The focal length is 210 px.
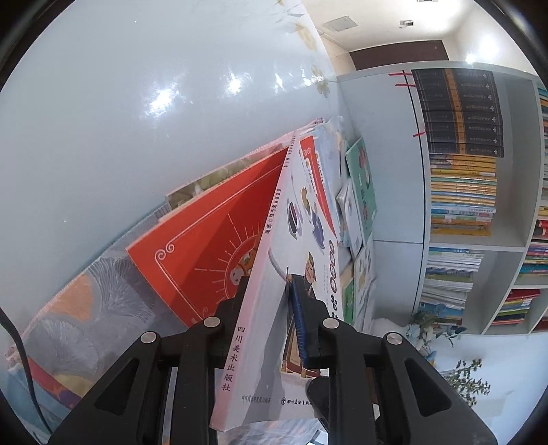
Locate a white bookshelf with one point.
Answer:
(480, 192)

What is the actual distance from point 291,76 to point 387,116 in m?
0.275

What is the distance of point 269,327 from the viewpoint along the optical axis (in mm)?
89

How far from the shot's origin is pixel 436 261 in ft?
1.779

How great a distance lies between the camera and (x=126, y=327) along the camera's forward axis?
107 mm

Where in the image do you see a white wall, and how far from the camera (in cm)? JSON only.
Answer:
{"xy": [137, 120], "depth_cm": 11.1}

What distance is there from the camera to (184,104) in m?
0.138

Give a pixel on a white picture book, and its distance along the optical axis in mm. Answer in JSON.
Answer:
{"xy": [274, 301], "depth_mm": 100}

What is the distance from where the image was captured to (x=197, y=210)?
0.409 feet

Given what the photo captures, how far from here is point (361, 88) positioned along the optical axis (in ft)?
1.219

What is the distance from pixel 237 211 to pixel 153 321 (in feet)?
0.336

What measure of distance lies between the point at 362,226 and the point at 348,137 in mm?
198

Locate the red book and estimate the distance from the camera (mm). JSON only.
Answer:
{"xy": [212, 246], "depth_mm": 135}

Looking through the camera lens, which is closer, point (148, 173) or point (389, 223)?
point (148, 173)

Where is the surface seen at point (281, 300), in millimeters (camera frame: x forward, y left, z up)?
(106, -5, -37)

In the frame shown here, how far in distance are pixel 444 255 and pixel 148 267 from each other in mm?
753

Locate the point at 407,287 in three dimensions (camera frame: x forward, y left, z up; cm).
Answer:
(61.5, -48.2, -20.7)

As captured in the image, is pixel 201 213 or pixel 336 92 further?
pixel 336 92

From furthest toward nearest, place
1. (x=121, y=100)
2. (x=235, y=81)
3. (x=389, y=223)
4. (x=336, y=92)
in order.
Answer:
1. (x=389, y=223)
2. (x=336, y=92)
3. (x=235, y=81)
4. (x=121, y=100)

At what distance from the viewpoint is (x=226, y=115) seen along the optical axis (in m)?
0.171

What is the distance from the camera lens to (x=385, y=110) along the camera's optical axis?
374mm
